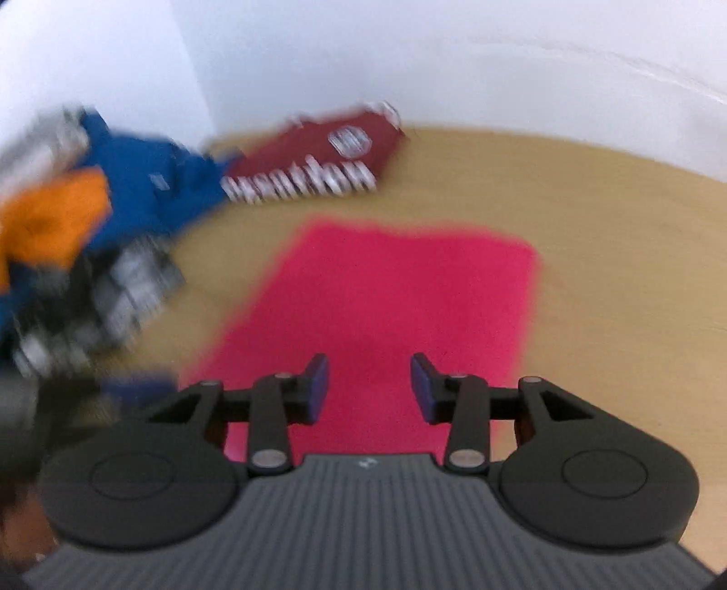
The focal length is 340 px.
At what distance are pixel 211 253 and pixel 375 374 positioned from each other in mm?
343

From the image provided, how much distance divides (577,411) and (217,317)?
0.35m

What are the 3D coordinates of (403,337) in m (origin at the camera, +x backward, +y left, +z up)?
(-0.269, -0.026, -0.019)

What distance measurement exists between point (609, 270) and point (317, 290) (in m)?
0.30

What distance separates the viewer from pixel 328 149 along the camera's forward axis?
1.537 feet

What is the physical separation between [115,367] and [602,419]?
0.45 m

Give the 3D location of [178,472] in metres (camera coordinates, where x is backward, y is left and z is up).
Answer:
(-0.052, 0.037, -0.031)

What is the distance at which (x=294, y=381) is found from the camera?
10.6cm

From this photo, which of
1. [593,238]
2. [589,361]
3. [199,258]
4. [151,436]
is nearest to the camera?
[151,436]

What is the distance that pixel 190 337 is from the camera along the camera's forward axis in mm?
332

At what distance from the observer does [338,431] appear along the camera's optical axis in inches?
8.67

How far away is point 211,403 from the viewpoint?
8.1 centimetres

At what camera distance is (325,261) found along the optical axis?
1.193 ft

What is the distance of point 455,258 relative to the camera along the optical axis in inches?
12.93

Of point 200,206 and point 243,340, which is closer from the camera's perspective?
point 243,340

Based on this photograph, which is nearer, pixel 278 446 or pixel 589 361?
pixel 278 446

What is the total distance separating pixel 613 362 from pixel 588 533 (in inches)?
9.33

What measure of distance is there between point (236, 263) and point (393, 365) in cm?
27.9

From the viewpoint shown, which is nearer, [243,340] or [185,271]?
[243,340]

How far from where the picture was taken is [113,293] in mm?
377

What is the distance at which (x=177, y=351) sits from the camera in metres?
0.32

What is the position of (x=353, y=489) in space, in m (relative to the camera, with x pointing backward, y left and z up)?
(-0.053, 0.003, -0.031)

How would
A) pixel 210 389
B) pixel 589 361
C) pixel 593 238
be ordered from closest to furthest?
pixel 210 389 → pixel 589 361 → pixel 593 238
